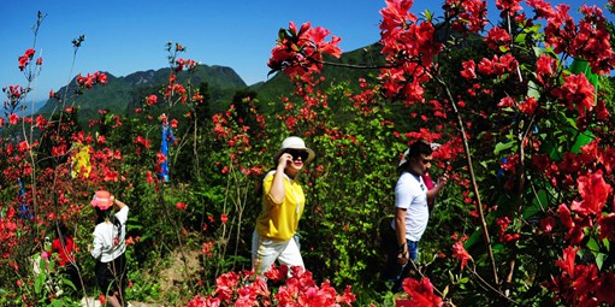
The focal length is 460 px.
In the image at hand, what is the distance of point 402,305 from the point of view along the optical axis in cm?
105

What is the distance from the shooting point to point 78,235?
16.8 ft

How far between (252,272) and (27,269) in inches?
85.7

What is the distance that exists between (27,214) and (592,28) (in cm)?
442

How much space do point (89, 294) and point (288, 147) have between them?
2831 mm

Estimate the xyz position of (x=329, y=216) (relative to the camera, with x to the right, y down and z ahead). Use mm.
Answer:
(214, 619, 4519)

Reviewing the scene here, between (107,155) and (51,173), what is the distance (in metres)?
0.63

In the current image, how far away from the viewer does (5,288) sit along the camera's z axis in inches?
127

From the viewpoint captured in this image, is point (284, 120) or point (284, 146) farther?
point (284, 120)

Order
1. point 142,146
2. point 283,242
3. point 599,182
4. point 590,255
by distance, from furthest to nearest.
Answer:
point 142,146 → point 283,242 → point 590,255 → point 599,182

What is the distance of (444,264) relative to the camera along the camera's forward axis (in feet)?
5.43

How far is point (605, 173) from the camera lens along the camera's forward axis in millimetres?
1278

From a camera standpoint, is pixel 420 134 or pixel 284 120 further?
pixel 284 120

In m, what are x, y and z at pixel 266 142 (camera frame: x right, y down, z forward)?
(-0.53, -0.14, 5.98)

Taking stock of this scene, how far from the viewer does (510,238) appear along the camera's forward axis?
4.54 ft

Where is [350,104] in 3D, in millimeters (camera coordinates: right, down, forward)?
(633, -718, 6696)

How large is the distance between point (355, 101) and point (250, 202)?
1.92 metres

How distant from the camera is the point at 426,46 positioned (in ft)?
4.04

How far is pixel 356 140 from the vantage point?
15.8 ft

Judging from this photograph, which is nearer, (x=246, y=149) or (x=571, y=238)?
(x=571, y=238)

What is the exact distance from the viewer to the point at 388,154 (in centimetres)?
483

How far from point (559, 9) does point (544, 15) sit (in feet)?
0.14

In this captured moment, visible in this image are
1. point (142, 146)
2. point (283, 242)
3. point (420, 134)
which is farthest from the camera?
point (142, 146)
